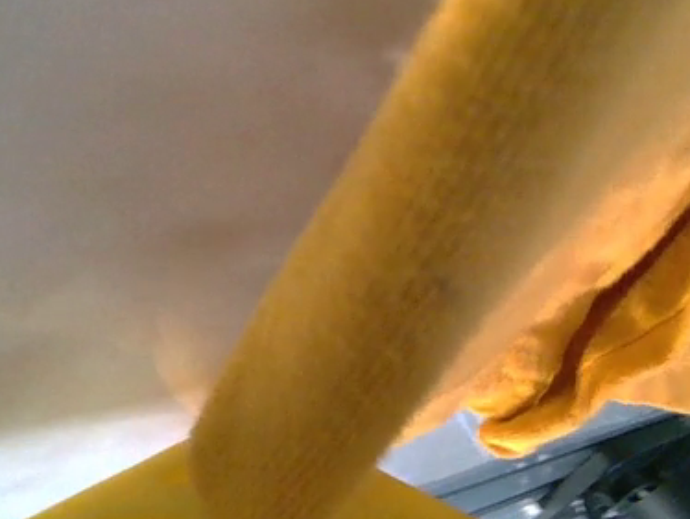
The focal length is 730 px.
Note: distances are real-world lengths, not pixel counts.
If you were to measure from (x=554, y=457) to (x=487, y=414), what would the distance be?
5.87 inches

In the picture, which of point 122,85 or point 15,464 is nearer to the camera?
point 122,85

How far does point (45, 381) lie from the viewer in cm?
8.4

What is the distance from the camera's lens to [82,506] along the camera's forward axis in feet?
0.235

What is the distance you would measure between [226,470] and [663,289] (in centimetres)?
11.8

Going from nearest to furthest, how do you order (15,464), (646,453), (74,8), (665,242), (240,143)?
(74,8), (240,143), (15,464), (665,242), (646,453)

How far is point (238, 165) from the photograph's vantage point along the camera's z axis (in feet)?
0.246

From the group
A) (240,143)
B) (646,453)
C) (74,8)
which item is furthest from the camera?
(646,453)

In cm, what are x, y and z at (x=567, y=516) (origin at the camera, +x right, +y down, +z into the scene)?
(11.0, 12.9, 39.2)

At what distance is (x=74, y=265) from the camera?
0.072 metres

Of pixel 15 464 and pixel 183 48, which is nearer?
pixel 183 48

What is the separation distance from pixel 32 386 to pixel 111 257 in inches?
0.85

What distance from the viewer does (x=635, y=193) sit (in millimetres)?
136

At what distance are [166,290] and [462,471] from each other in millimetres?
179

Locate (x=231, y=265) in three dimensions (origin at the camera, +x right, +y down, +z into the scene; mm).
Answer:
(-14, 1, 87)

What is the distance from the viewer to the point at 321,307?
0.063m

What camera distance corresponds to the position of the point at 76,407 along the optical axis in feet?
0.300

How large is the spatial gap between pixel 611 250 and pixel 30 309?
4.42 inches

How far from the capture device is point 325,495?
0.066 metres

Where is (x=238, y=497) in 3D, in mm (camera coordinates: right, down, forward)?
(-10, 22, 68)

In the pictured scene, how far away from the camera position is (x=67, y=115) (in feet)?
0.192
